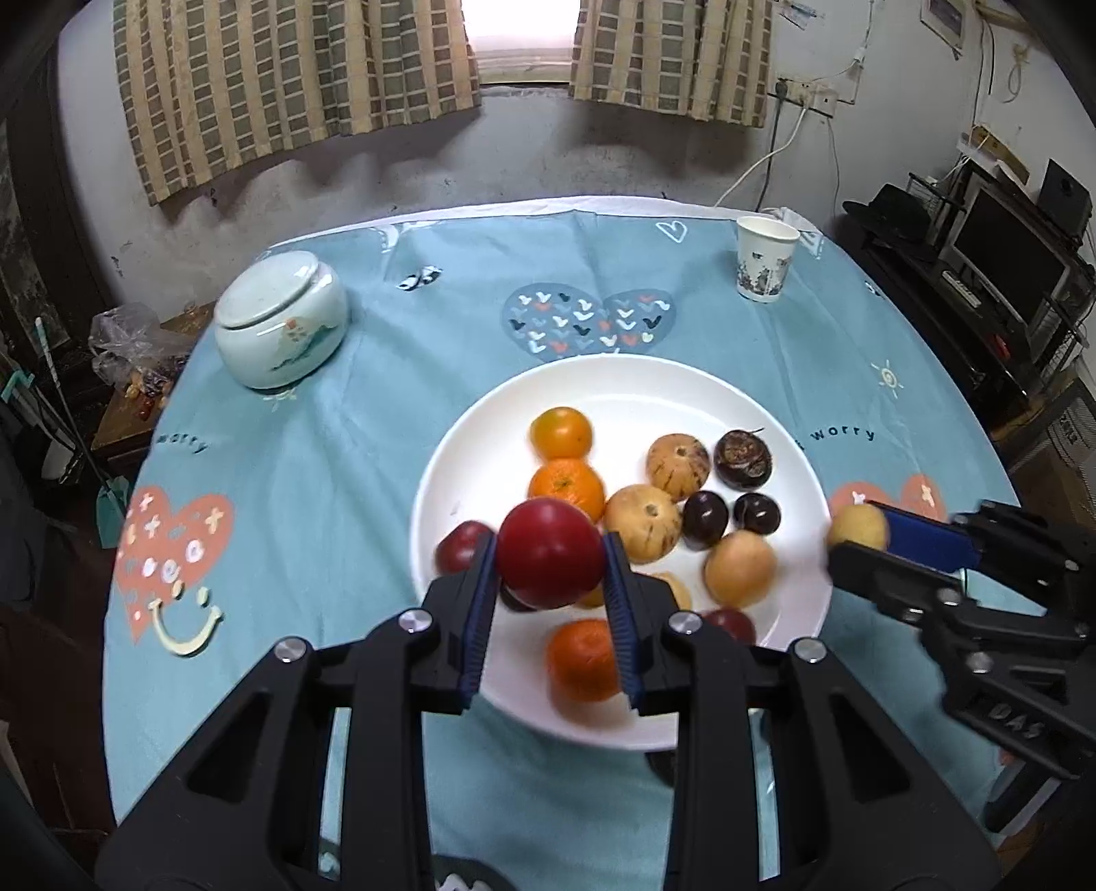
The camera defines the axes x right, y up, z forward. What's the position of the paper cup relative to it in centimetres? (22.0, 19.3, 35.0)
